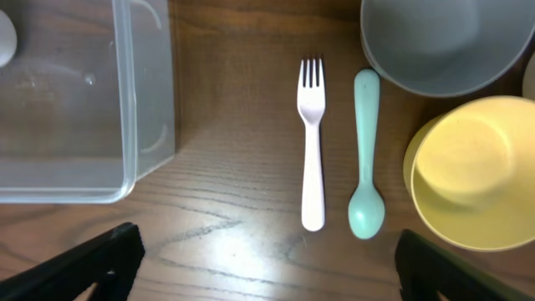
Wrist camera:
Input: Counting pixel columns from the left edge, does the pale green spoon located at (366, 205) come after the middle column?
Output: yes
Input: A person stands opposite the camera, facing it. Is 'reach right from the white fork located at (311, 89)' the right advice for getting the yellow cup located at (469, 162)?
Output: no
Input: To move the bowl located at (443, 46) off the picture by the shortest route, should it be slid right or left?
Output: right
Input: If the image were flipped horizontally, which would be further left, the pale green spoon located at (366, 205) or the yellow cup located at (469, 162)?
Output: the yellow cup
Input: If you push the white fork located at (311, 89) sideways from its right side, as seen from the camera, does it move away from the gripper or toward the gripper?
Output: toward the gripper
